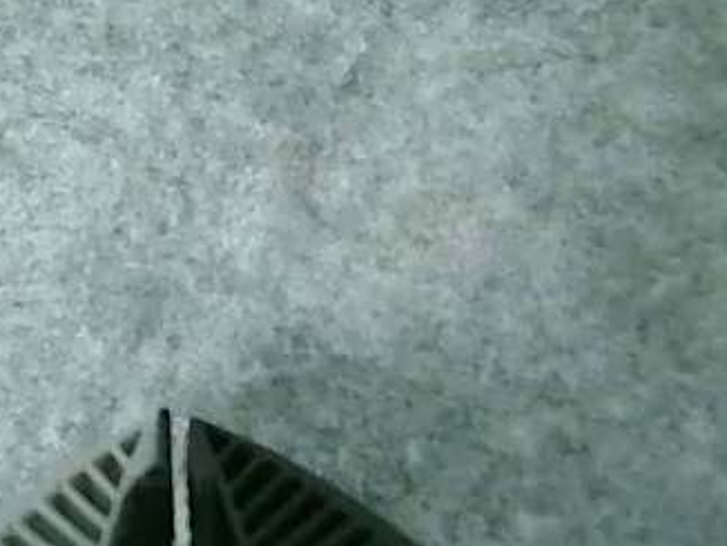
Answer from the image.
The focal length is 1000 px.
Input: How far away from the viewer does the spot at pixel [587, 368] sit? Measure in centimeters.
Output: 15.4 cm
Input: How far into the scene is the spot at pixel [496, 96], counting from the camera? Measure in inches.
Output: 6.3 in
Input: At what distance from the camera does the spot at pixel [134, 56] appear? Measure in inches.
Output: 6.2 in
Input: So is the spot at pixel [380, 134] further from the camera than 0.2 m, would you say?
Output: no
